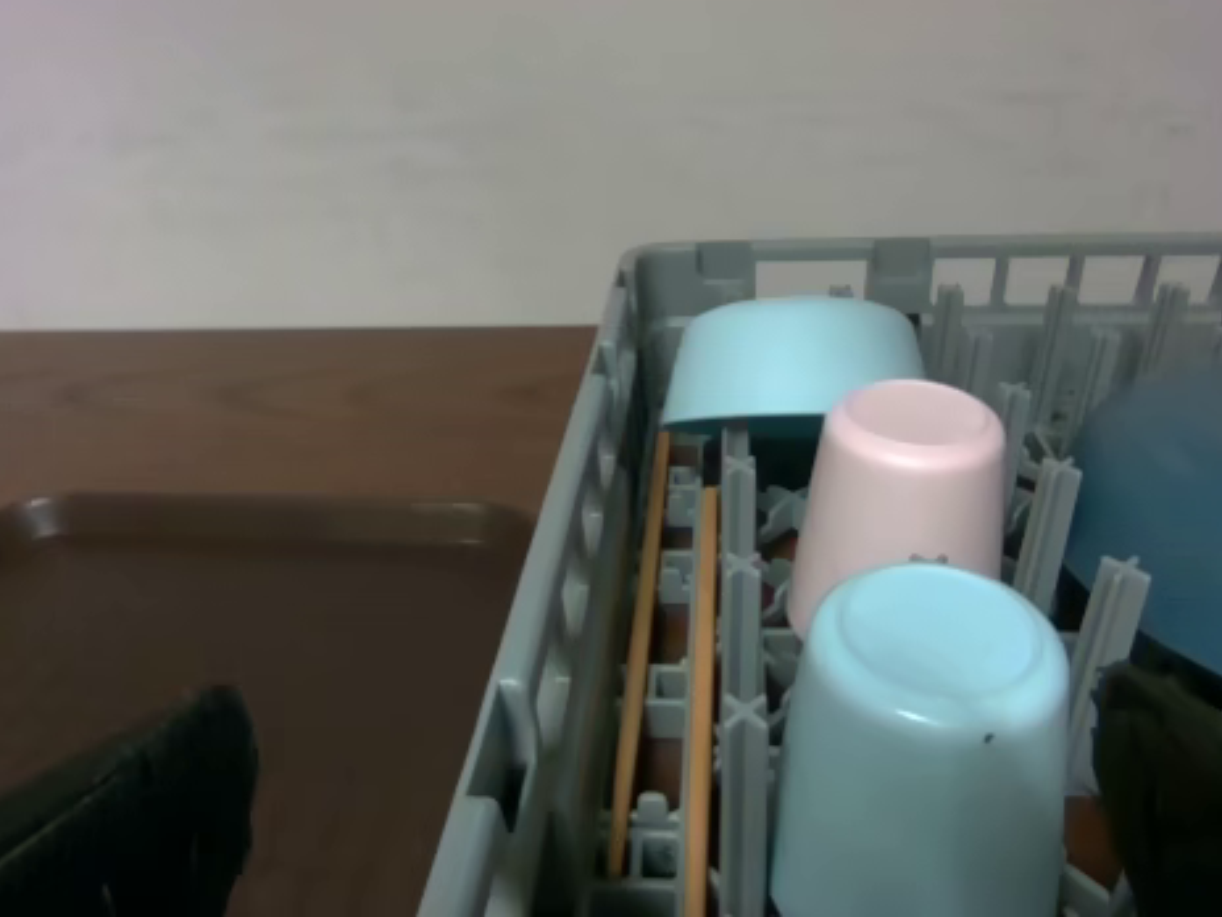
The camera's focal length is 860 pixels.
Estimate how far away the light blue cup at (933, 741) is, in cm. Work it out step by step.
Actual size: about 6.0 cm
Edges: (784, 735), (1065, 748)
Size in pixels = sqrt((1065 - 784)^2 + (748 - 735)^2) = 281 px
Depth = focal length * actual size / size in pixels = 860 * 6.0 / 281 = 18.4 cm
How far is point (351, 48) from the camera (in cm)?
55.0
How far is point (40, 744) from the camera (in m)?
0.311
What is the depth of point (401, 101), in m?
0.564
